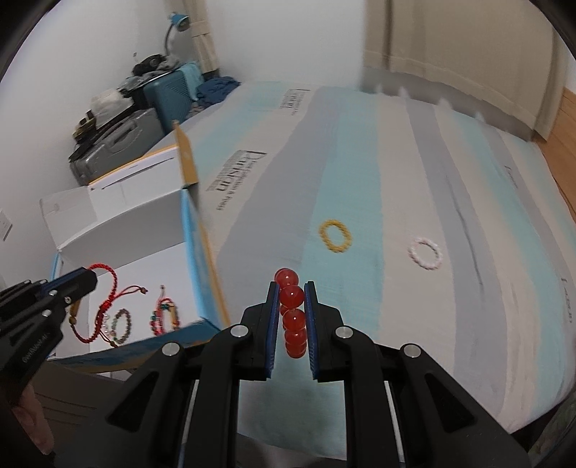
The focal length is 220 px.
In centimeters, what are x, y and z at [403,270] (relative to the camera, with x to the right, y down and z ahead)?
(19.3, 6.2, 35.4)

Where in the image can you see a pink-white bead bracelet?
(425, 253)

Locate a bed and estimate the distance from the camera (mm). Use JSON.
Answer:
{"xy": [413, 173], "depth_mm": 539}

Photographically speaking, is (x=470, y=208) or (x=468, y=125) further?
(x=468, y=125)

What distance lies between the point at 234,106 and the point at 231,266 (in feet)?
2.814

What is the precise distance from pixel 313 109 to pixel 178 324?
885 mm

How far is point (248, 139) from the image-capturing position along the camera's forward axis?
685 mm

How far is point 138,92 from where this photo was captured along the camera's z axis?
2.276 ft

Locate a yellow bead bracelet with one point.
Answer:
(334,236)

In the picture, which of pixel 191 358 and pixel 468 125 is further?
pixel 468 125

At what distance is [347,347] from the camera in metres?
0.071

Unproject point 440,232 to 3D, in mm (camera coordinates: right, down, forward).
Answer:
(315, -6, 404)

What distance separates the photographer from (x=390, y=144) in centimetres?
63.6

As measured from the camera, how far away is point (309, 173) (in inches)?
21.28

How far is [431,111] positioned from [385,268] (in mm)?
944

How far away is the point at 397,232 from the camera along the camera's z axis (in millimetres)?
409

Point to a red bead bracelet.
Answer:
[292,310]

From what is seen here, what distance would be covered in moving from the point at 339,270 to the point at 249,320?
0.953 ft

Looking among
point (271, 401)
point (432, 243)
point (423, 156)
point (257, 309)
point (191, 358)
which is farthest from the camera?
point (423, 156)

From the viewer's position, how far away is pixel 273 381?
261 mm

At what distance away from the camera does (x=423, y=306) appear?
1.014ft
